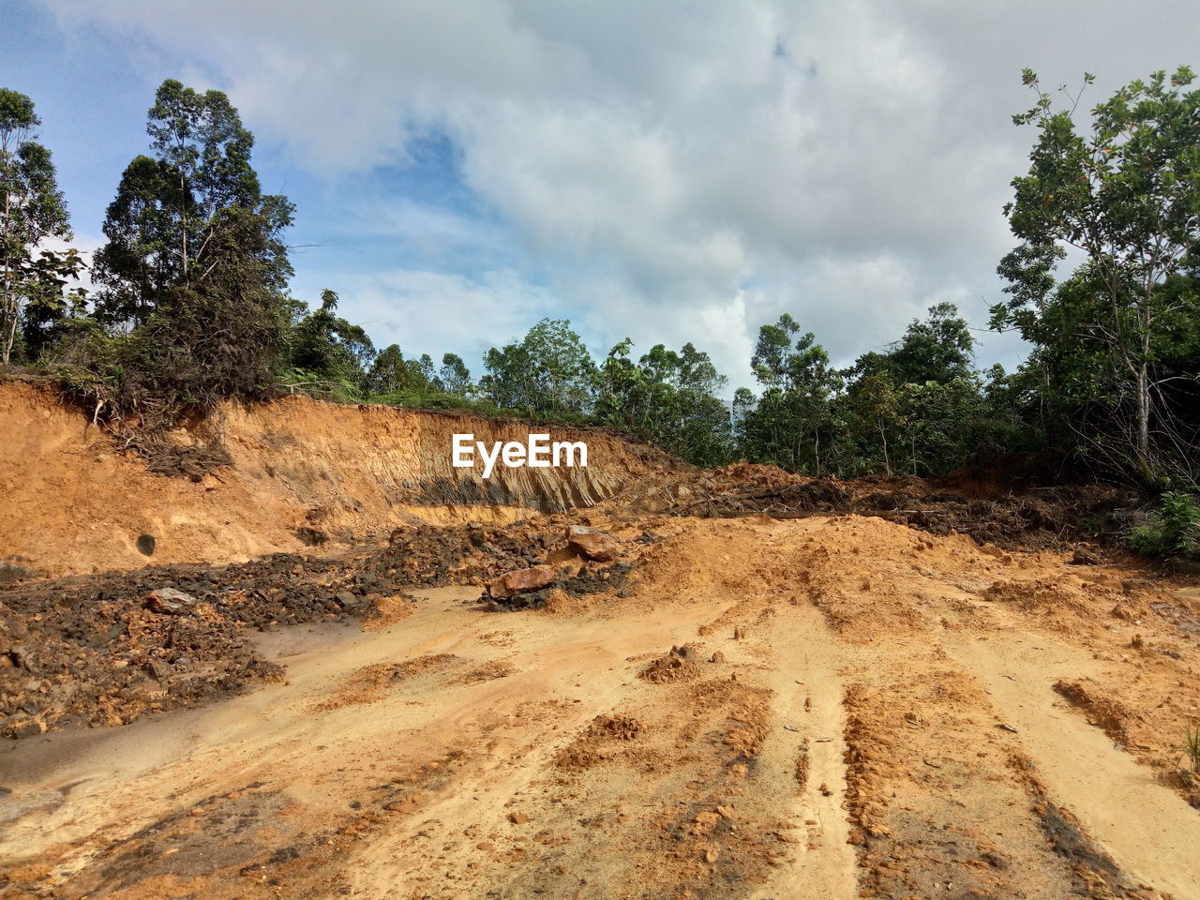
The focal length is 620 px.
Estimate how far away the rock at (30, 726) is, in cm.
585.2
